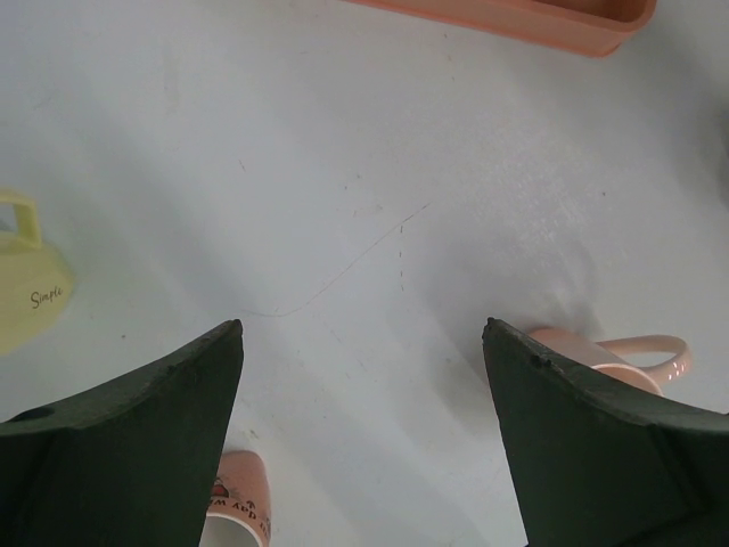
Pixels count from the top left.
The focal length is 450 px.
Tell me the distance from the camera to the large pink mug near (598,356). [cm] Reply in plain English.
29.5 cm, roughly.
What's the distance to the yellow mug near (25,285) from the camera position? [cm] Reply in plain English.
Roughly 26.7 cm from the viewpoint.
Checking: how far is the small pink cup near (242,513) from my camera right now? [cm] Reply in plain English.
Maybe 28.7 cm.
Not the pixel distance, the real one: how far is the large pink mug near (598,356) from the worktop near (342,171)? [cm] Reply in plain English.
Just about 22.0 cm.
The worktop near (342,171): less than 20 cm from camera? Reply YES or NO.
NO
